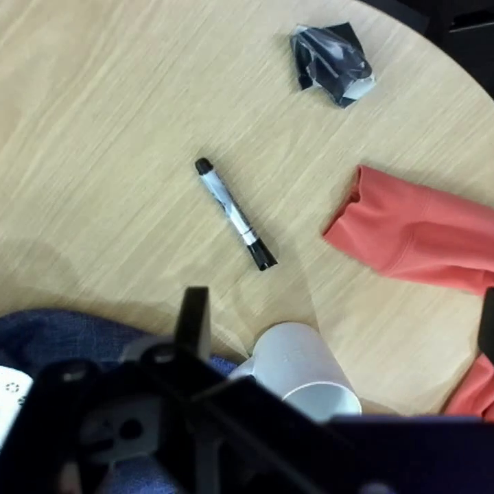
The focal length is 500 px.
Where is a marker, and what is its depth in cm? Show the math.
Location: (235, 214)
Edge pixels: (199, 159), (269, 267)
Size in pixels = √((269 - 199)² + (267 - 159)²) = 129 px
Actual size ≈ 13.1 cm
Depth = focal length × actual size / size in pixels = 500 × 13.1 / 129 = 50.8 cm
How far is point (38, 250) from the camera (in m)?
0.49
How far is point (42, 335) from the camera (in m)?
0.50
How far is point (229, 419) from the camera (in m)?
0.09
